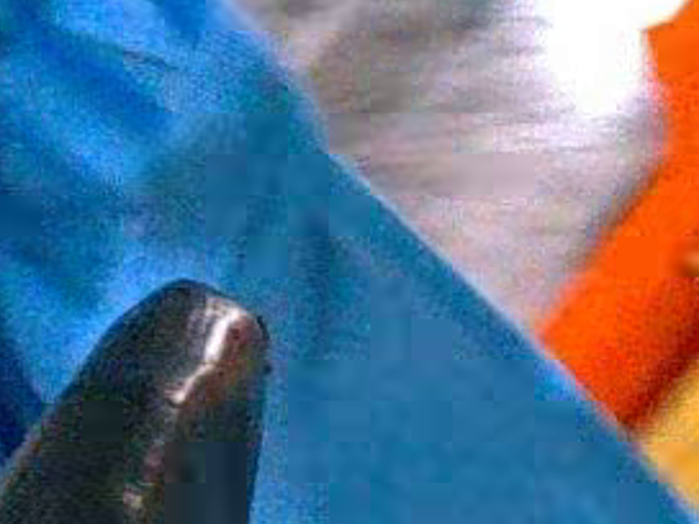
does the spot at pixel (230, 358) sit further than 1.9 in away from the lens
Yep.
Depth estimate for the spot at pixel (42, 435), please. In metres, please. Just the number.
0.075
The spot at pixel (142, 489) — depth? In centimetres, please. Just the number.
6.8
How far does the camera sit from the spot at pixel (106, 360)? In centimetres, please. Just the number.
8.4
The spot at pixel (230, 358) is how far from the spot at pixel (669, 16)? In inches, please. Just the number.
24.0
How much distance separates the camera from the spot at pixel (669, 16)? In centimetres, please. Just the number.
63.7
